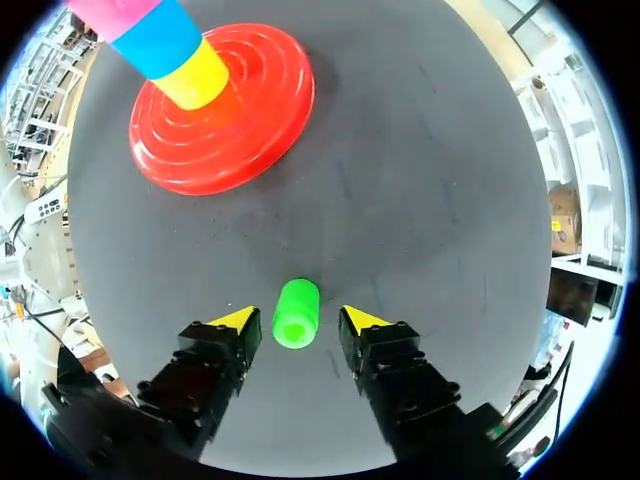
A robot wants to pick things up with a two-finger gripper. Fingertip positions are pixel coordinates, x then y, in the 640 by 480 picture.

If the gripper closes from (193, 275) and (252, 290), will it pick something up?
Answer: No

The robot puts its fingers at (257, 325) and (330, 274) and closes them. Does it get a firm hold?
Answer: Yes

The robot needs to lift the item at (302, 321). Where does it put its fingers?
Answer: [[263, 301], [332, 312]]

